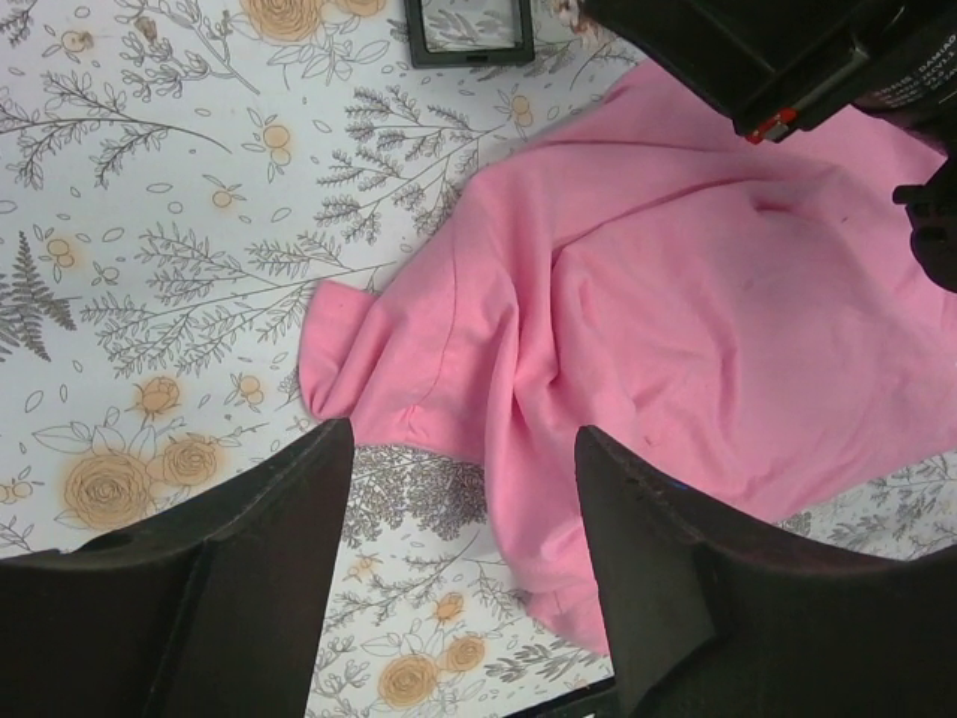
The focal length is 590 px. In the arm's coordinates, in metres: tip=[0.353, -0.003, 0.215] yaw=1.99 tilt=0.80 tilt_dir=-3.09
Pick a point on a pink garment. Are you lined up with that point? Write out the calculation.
Pink garment: at (712, 298)
Where the gripper would land if lowered vertically: (349, 351)
Error right in the image ≈ 0.252 m
Error up in the image ≈ 0.026 m
Image right, in the arm's axes = (cos(yaw), sin(yaw)) = (cos(1.99), sin(1.99)) = (-0.407, 0.913)
Image up, in the arm's axes = (-sin(yaw), cos(yaw)) = (-0.913, -0.407)
Move = error right × image right + error up × image up = 0.252 × (-0.407, 0.913) + 0.026 × (-0.913, -0.407) = (-0.126, 0.219) m
New position = tip + move = (0.353, -0.003) + (-0.126, 0.219) = (0.227, 0.216) m
Distance to move = √((-0.126)² + 0.219²) = 0.253 m
Lined up (within 0.02 m)? 0.253 ≥ 0.02, so no
